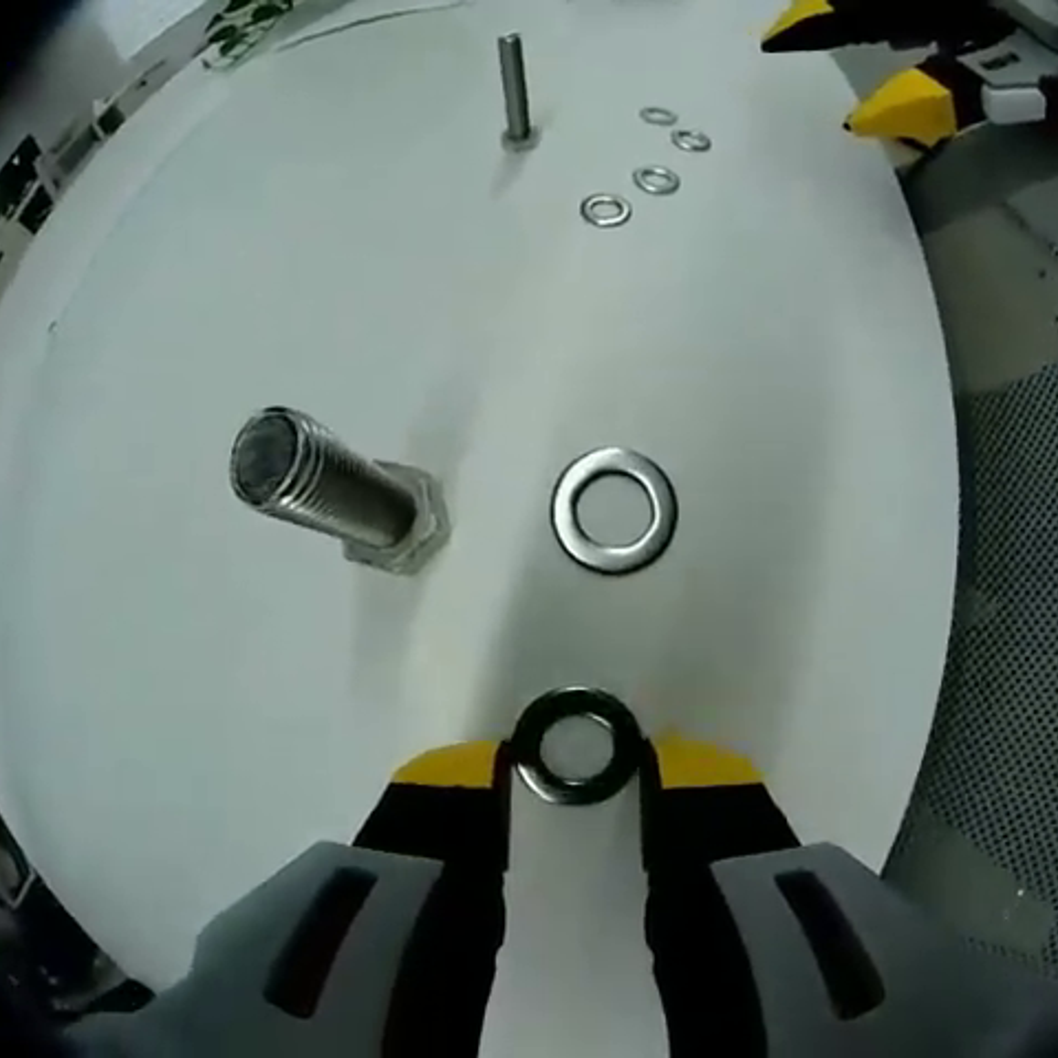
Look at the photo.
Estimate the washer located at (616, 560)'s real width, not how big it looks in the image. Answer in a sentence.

From the image, the width of the washer located at (616, 560) is estimated at 3.6 cm.

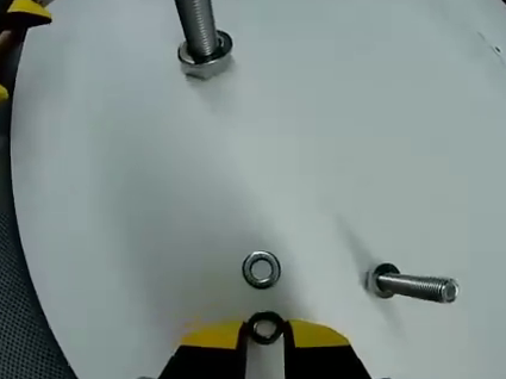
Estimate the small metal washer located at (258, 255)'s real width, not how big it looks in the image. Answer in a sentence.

From the image, the width of the small metal washer located at (258, 255) is estimated at 1.9 cm.

